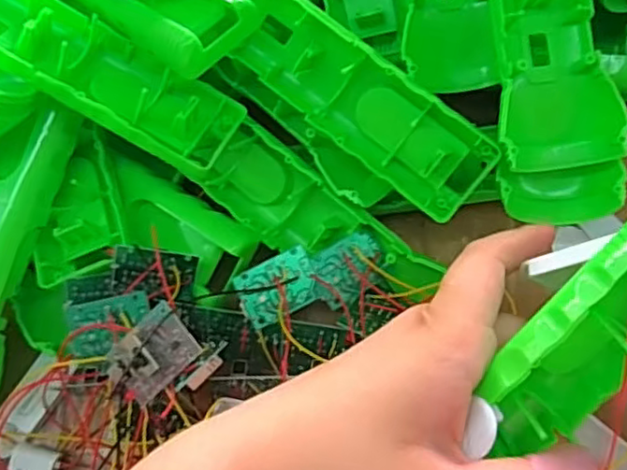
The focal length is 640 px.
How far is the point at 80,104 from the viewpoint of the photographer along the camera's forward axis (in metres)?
0.259

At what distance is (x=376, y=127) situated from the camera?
10.94 inches

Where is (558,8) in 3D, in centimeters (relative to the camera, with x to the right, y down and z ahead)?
(10.5, -9.7, 26.1)

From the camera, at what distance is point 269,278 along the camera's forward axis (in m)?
0.287

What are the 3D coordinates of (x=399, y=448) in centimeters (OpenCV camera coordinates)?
(2.4, 5.9, 17.9)

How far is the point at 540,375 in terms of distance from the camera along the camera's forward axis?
0.698 feet

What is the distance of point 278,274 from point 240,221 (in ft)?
0.109

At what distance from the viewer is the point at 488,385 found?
0.632 ft

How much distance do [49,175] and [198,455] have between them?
0.507ft

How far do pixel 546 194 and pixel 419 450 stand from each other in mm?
140

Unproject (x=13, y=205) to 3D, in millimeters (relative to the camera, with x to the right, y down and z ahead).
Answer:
(-130, -14, 283)

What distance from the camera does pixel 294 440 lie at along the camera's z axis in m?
0.187

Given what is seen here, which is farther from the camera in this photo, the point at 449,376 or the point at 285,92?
the point at 285,92

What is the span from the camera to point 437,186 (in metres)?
0.276

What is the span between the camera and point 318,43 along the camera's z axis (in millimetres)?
280

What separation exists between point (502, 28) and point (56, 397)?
260 mm

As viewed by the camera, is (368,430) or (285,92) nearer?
(368,430)

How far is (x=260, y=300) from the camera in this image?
285mm

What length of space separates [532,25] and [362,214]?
0.110 meters

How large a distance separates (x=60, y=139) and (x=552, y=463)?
0.777 ft
